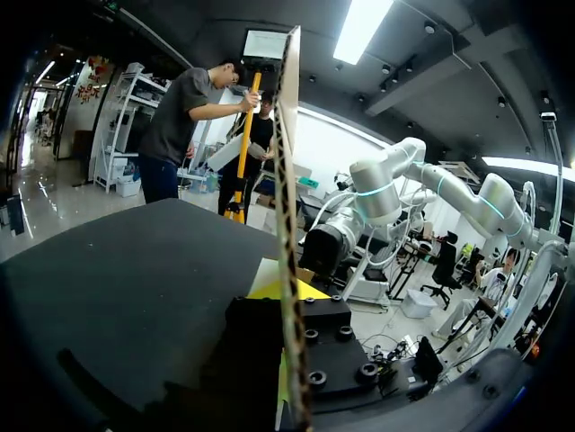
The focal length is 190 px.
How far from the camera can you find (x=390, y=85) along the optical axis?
249.9cm

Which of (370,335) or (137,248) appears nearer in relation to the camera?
(137,248)

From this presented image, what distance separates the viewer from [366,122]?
4.10m

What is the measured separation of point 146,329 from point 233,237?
41.8 cm

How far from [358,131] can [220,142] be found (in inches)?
143.18

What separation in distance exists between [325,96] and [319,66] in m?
1.00

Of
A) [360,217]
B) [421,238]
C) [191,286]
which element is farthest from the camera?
[421,238]

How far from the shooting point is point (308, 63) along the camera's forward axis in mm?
3025

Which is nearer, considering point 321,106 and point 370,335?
point 370,335

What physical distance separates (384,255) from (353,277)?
0.57 metres

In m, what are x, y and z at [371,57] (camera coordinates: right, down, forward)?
(1.353, -2.529, 2.123)

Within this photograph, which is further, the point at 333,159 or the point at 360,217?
the point at 333,159

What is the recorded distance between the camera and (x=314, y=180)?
4.70 meters

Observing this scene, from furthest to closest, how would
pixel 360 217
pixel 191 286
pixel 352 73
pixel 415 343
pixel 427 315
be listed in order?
1. pixel 352 73
2. pixel 427 315
3. pixel 415 343
4. pixel 360 217
5. pixel 191 286

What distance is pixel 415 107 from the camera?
2.96 m

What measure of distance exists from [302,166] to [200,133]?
8.678 feet

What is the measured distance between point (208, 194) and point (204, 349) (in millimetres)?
3788

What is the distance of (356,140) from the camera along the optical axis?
181.02 inches

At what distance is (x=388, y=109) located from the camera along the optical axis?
3669 millimetres

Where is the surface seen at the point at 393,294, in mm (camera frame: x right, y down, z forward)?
(1315, 1053, 1976)

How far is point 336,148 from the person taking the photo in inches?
182.35

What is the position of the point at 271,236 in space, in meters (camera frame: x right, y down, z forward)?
(-0.064, 0.093, 0.704)

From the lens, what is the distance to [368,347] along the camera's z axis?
3.651 feet
